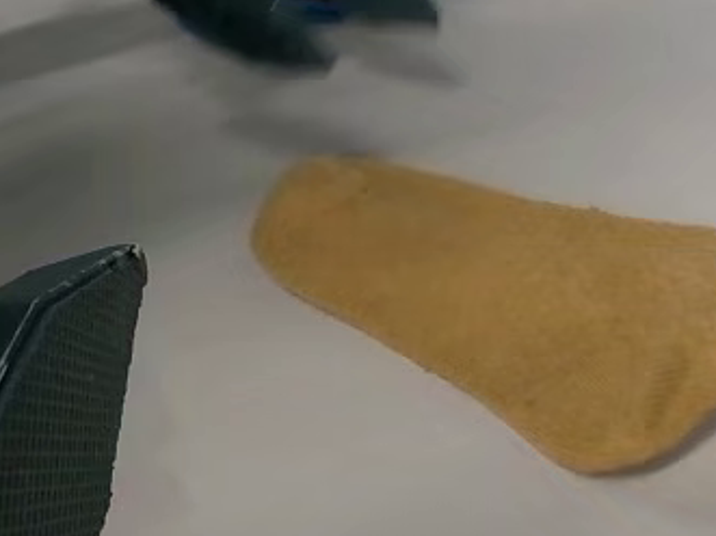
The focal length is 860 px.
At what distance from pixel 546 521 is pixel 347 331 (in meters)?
0.081

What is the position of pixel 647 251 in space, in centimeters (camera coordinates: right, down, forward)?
(8.4, -0.5, 24.8)

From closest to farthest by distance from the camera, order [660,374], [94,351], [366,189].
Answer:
1. [94,351]
2. [660,374]
3. [366,189]

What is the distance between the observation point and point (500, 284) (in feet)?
0.815

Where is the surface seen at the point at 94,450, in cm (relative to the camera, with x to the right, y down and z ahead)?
(-2.6, 1.8, 8.5)

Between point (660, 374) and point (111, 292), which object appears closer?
point (111, 292)

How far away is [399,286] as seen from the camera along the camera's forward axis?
25.6 centimetres

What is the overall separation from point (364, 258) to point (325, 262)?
1.2 cm

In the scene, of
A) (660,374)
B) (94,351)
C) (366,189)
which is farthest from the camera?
(366,189)

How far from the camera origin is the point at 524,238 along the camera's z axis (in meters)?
0.260

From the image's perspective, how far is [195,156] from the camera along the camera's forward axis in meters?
0.333

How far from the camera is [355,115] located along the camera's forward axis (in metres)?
0.339

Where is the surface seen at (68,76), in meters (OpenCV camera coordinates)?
(-0.143, -0.094, 0.411)

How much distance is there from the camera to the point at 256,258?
0.918 feet

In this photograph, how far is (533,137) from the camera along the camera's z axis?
311 mm

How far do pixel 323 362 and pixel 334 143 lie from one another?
113 millimetres

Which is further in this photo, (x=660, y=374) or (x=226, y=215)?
(x=226, y=215)

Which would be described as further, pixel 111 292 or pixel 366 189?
pixel 366 189

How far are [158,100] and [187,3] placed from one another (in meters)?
0.067

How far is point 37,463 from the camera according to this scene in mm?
71

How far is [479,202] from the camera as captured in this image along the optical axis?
278mm

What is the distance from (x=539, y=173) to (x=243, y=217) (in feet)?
0.340

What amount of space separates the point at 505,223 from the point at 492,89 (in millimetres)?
93
